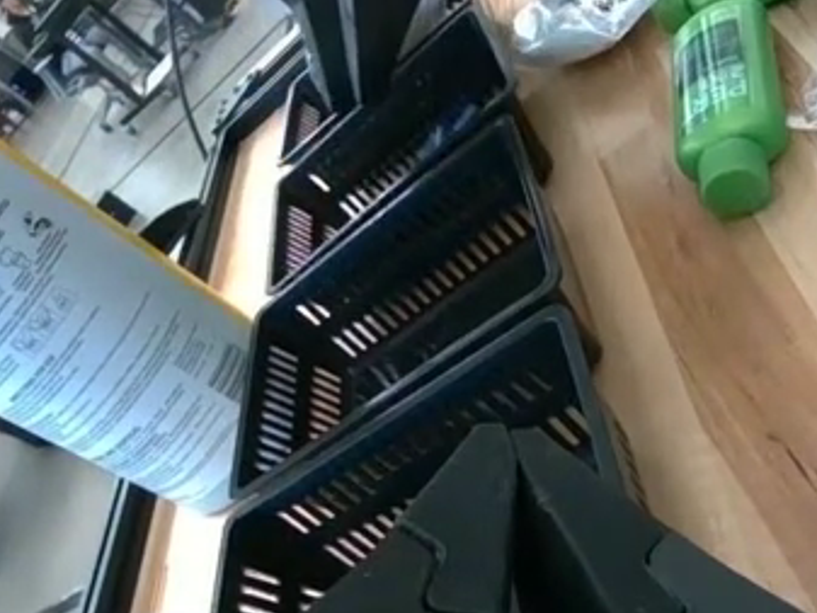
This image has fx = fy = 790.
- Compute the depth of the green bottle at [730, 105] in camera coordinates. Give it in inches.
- 10.8 in.
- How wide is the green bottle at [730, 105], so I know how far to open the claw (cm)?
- 3.8 cm.
